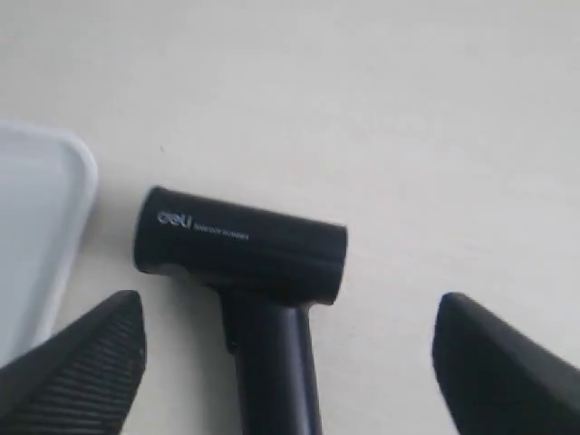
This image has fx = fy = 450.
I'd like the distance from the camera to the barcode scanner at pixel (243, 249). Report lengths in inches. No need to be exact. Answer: The barcode scanner at pixel (243, 249) sits about 8 in away.
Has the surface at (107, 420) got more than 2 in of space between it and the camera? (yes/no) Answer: yes
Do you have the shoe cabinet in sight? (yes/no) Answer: no
